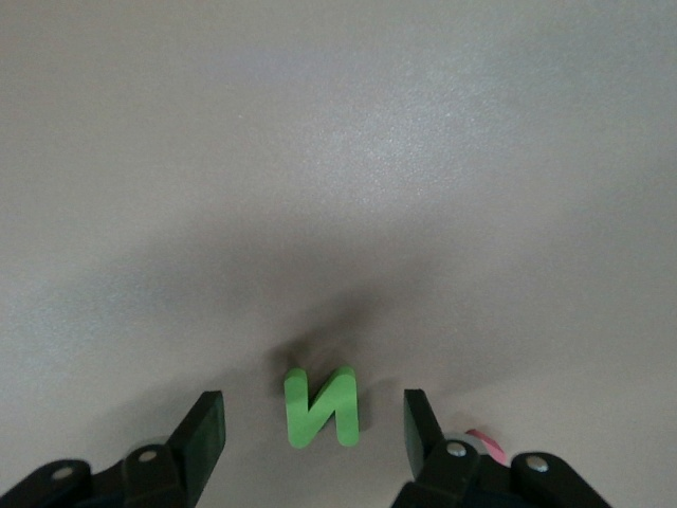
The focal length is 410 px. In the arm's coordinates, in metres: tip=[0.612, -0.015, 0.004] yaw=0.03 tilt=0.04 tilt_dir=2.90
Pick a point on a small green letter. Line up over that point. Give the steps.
Small green letter: at (336, 397)
Spot straight below the gripper: (314, 399)
Error right in the picture ≈ 0.009 m
Error up in the picture ≈ 0.001 m
Picture right, in the arm's axes = (cos(yaw), sin(yaw)) = (cos(0.03), sin(0.03)) = (1.000, 0.030)
Picture up, in the arm's axes = (-sin(yaw), cos(yaw)) = (-0.030, 1.000)
Move = error right × picture right + error up × picture up = 0.009 × (1.000, 0.030) + 0.001 × (-0.030, 1.000) = (0.009, 0.001) m
Goal = tip + move = (0.612, -0.015) + (0.009, 0.001) = (0.621, -0.014) m
Length of the move = √(0.009² + 0.001²) = 0.009 m
Already lined up (within 0.02 m)? 0.009 < 0.02, so yes
